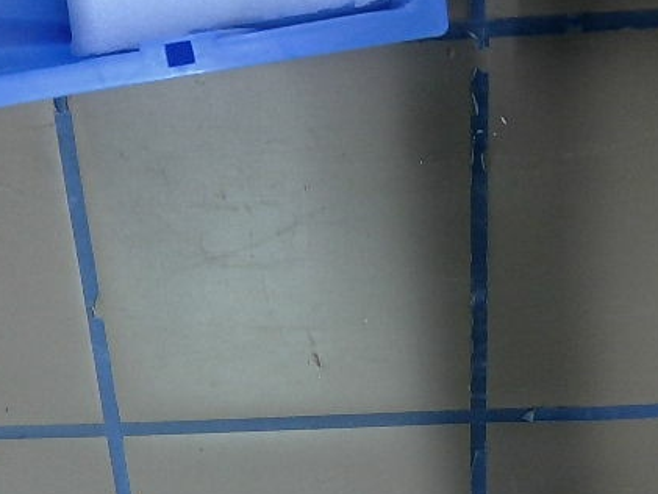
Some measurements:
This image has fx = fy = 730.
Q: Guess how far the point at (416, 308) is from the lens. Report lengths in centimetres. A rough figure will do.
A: 44 cm
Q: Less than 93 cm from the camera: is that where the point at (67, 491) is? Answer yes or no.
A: yes
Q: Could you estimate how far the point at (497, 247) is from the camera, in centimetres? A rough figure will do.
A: 43 cm
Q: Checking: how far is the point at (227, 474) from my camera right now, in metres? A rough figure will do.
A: 0.48 m
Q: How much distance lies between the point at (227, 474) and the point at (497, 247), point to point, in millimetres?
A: 230 mm
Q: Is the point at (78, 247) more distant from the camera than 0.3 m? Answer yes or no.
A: yes
